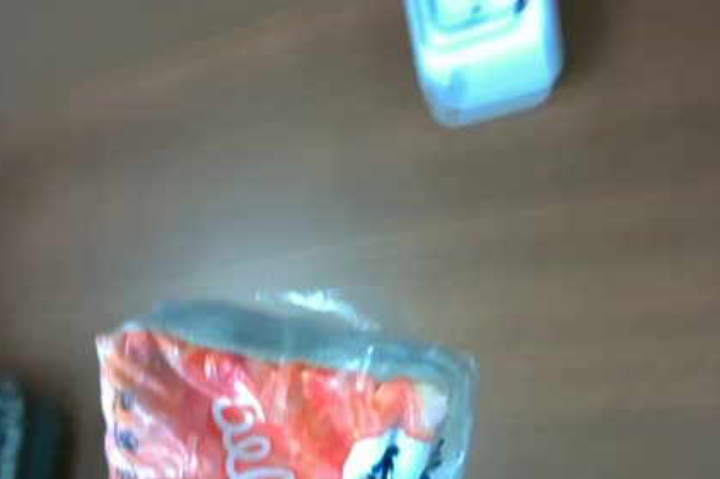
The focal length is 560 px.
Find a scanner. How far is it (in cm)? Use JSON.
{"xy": [483, 62], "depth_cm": 38.4}
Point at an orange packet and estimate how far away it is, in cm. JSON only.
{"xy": [236, 452], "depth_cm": 10.9}
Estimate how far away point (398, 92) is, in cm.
46.5
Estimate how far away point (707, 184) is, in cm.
36.4
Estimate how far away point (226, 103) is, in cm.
53.6
